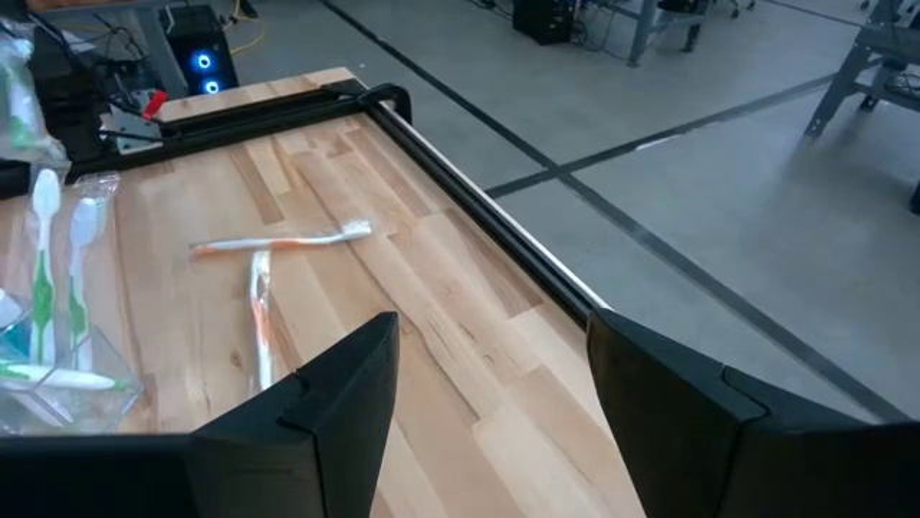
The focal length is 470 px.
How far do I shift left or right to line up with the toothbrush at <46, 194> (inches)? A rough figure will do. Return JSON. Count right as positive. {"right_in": -11}
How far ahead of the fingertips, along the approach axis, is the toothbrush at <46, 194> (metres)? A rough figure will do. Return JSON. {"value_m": 0.21}
